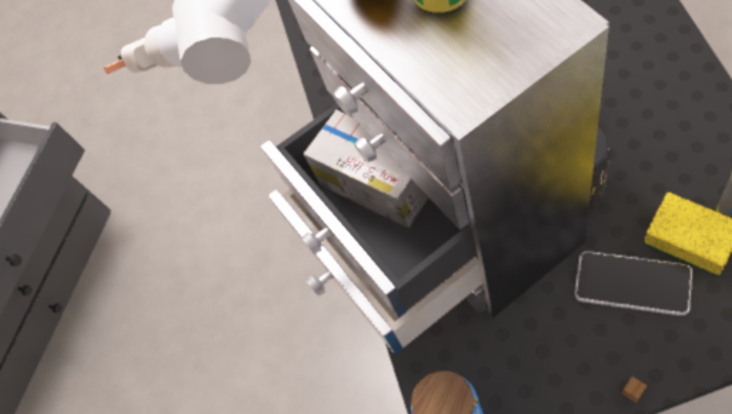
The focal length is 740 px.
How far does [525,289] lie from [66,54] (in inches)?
87.75

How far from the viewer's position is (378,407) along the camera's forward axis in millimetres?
1888

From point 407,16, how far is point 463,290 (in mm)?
341

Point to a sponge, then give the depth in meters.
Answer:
[692,234], 0.908 meters

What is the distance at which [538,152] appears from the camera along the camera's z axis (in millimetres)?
693

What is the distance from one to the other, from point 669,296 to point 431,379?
13.24 inches

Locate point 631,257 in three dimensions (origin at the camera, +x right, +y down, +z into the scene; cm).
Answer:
(35.0, 6.7, 94.4)

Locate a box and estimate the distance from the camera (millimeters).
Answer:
(360, 177), 804 millimeters

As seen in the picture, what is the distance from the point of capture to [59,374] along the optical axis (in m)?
2.135

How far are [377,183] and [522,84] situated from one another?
0.786 feet

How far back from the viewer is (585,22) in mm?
617

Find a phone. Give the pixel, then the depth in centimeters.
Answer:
(634, 283), 92.6 centimeters

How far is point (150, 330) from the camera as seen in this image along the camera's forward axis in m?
2.138

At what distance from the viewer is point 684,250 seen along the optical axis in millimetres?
906

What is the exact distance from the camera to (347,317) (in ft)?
6.642

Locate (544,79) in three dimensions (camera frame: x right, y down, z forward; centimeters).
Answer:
(14.8, -10.5, 60.5)

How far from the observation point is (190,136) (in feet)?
7.981
